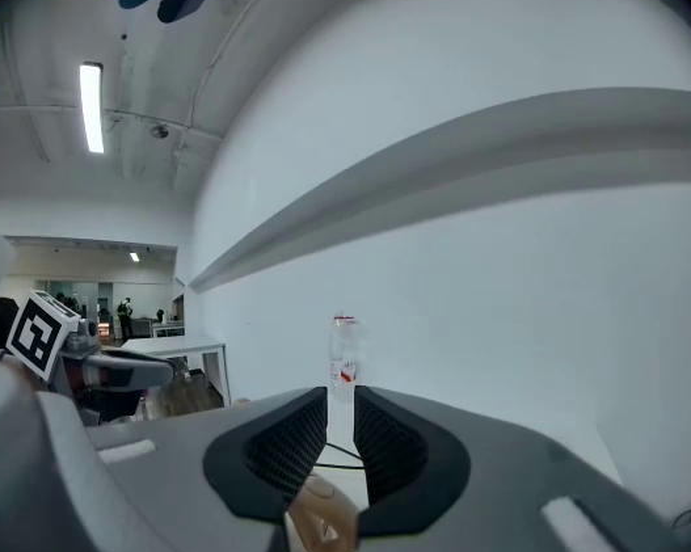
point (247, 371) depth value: 124 centimeters
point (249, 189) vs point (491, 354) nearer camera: Point (491, 354)
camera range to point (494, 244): 41 centimeters
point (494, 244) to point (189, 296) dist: 315 centimeters
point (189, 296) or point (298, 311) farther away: Point (189, 296)
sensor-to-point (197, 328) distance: 222 centimeters
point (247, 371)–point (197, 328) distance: 160 centimeters
